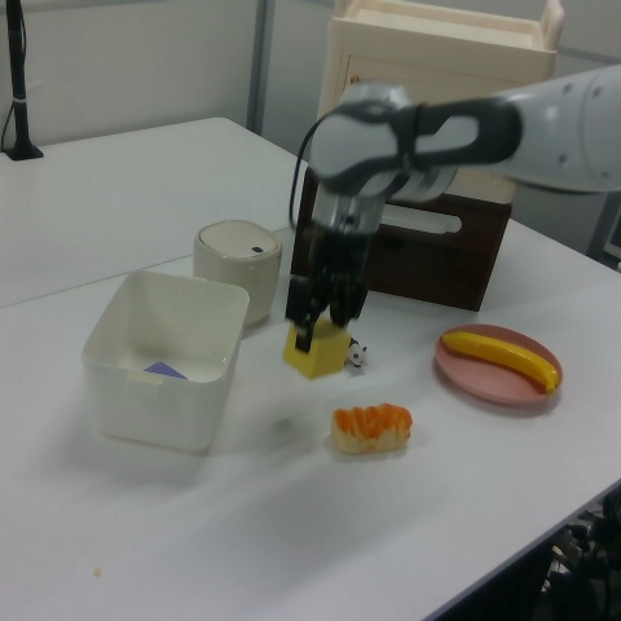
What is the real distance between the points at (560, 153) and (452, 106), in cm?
11.2
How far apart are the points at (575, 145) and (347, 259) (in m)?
0.360
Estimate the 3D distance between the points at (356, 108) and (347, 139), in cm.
3.8
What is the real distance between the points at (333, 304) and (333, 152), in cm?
25.8
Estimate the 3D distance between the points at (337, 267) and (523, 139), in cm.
33.5
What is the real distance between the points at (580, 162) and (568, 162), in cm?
1.0
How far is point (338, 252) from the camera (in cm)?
99.5
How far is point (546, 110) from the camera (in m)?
0.698
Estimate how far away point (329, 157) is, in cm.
84.8
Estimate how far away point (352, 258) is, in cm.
99.9
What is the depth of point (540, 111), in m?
0.701
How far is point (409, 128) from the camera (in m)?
0.778
